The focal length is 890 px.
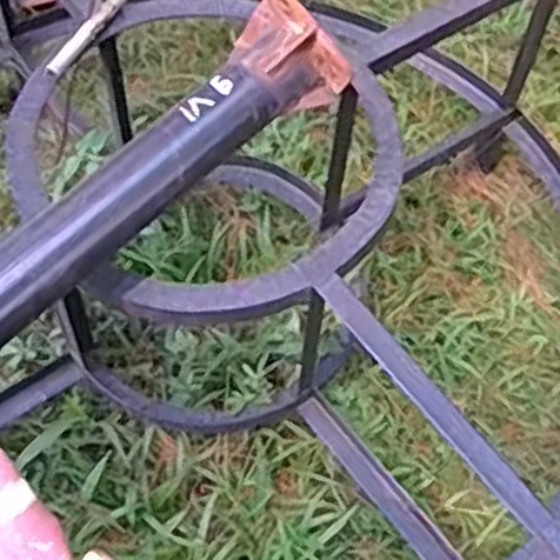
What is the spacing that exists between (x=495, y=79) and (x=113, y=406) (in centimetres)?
114.9

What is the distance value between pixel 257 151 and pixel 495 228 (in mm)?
514

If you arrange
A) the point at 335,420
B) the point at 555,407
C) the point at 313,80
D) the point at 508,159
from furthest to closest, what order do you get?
the point at 508,159 > the point at 555,407 > the point at 335,420 > the point at 313,80

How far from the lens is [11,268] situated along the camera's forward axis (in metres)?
0.98

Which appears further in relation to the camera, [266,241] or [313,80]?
[266,241]

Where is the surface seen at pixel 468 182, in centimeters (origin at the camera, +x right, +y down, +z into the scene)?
(39.4, -20.2, 186.7)

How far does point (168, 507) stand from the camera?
1454 mm

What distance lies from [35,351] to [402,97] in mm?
967

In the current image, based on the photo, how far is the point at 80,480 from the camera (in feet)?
4.77

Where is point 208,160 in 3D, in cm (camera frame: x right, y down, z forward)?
(-8.4, -14.1, 106.8)

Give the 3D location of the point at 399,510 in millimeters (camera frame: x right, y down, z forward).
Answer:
(192, 370, 1408)

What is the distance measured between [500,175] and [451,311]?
0.39 m

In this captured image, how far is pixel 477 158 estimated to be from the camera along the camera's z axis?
1902mm

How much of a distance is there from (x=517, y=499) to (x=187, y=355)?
75.8 cm

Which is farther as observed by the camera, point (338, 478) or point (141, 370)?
point (141, 370)

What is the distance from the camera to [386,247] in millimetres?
1737

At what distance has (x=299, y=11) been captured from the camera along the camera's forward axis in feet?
3.59

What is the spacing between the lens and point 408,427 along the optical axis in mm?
1569

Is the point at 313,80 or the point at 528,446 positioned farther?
the point at 528,446

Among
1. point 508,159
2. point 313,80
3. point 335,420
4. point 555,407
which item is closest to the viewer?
point 313,80

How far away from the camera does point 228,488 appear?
4.776ft

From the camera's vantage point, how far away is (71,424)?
1474 millimetres

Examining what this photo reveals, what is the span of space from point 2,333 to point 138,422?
55.1cm
